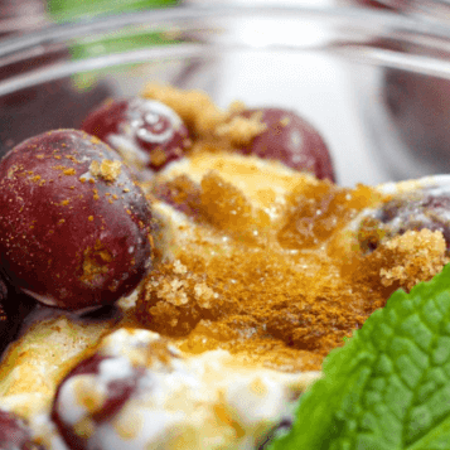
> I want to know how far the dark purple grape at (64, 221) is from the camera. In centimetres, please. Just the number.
17.9
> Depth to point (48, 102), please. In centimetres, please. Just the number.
22.4
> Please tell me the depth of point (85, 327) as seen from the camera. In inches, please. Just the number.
7.3
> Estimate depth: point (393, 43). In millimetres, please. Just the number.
232
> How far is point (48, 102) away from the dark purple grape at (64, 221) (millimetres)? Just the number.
49
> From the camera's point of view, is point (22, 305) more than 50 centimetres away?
No.
